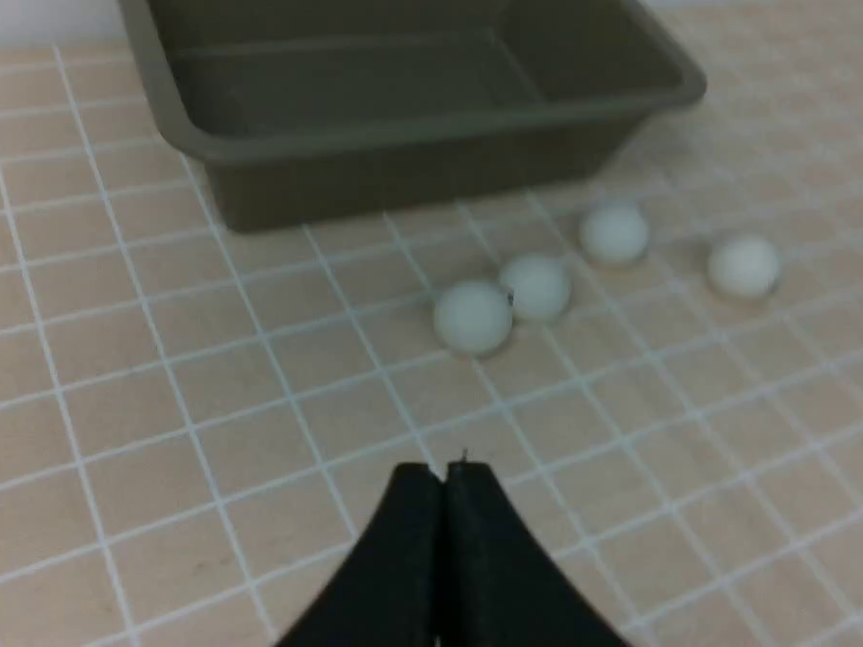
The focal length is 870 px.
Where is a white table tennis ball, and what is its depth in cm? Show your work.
Position in the image: (533, 277)
Edges: (524, 255), (552, 320)
Apparent span = √((552 − 524)² + (320 − 255)²) = 71 px
Physical span ≈ 3.9 cm
Depth = focal length × physical span / apparent span = 870 × 3.9 / 71 = 47.8 cm
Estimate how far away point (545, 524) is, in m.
0.401
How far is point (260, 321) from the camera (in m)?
0.441
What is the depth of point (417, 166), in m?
0.461
